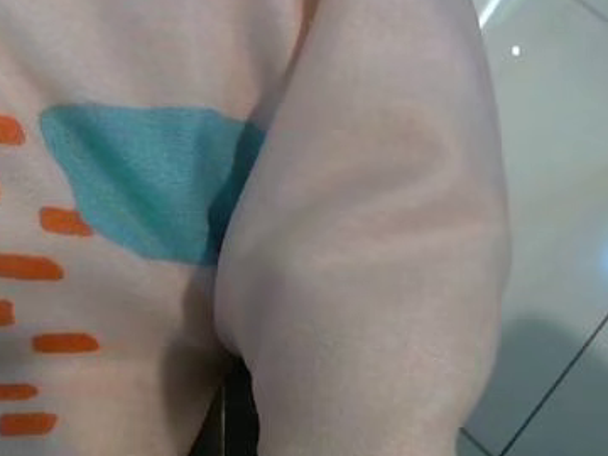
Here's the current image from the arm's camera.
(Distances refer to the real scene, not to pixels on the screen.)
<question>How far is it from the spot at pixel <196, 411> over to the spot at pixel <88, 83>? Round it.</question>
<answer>2 inches.</answer>
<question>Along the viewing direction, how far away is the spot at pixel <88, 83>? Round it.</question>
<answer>4 inches.</answer>
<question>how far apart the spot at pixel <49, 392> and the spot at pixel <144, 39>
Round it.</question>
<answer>2 inches.</answer>
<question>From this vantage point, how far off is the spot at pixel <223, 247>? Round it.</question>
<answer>4 inches.</answer>
